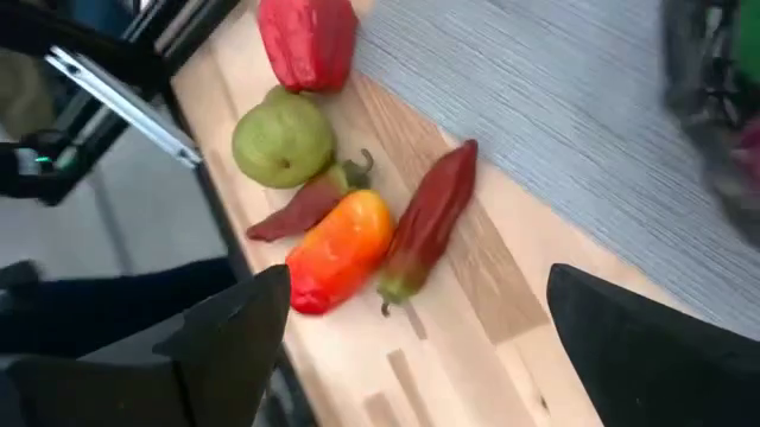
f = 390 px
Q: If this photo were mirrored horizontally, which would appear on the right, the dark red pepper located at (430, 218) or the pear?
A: the pear
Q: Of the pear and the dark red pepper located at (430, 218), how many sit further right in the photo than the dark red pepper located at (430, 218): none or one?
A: none
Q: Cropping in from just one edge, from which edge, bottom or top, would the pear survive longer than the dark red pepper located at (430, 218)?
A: bottom
